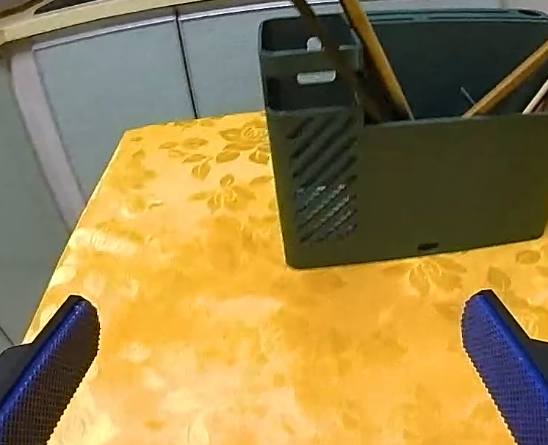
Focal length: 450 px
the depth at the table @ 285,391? That's 25 cm.
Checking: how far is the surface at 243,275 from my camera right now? I'd estimate 33 cm.
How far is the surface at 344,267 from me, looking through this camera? The depth is 33 cm.
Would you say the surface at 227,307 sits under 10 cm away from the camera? Nope.
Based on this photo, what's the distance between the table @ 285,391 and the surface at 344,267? Best guess: 11 cm.
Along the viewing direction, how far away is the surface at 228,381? 26 cm, roughly.
